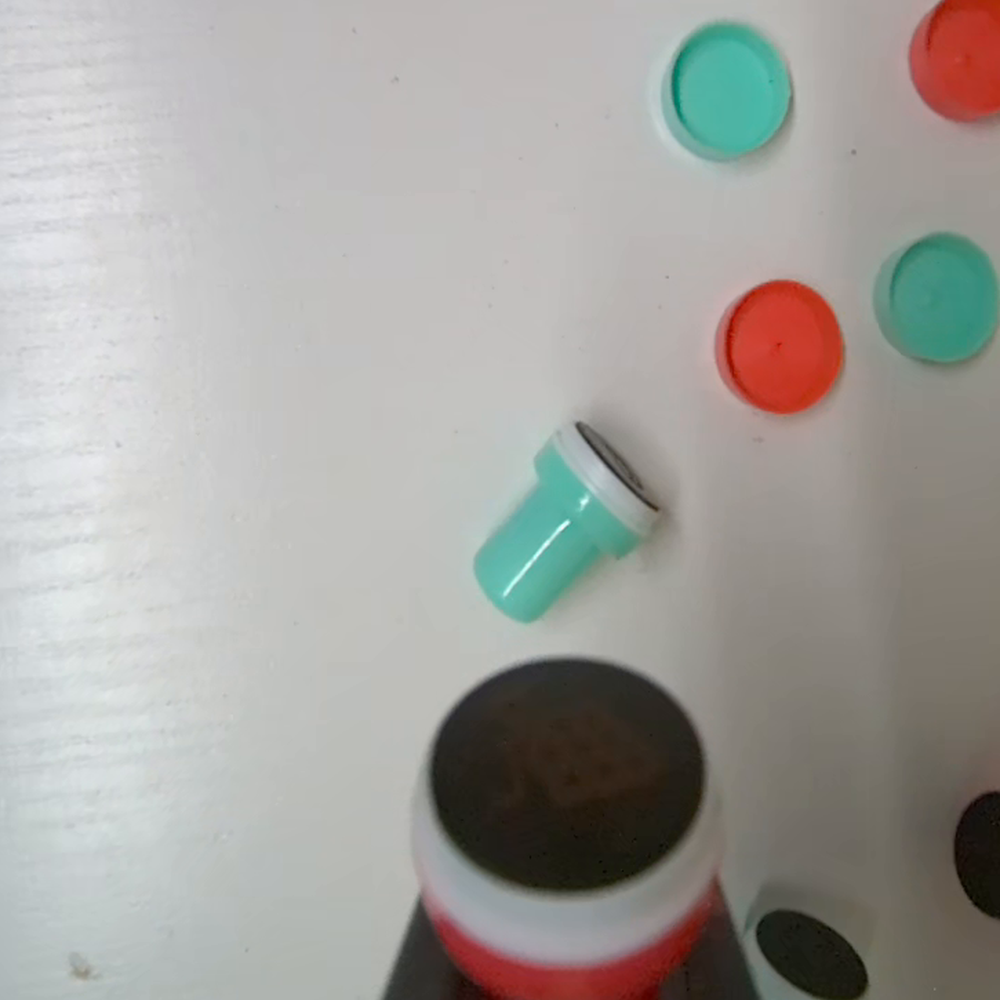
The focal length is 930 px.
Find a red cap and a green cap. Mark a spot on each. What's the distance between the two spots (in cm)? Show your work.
Red cap: pixel (778, 349), depth: about 20.2 cm
Green cap: pixel (937, 298), depth: about 20.6 cm
Offset across the image: about 3.8 cm
Depth offset = 20.6 - 20.2 = 0.4 cm
Total distance = sqrt(offset across the image^2 + depth offset^2) = sqrt(3.8^2 + 0.4^2) = 3.8 cm
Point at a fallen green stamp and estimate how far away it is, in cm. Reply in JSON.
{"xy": [563, 527], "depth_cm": 17.6}
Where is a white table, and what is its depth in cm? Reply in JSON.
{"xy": [82, 293], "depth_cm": 18.2}
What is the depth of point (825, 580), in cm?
20.4
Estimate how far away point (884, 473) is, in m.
0.206
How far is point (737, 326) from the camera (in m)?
0.200
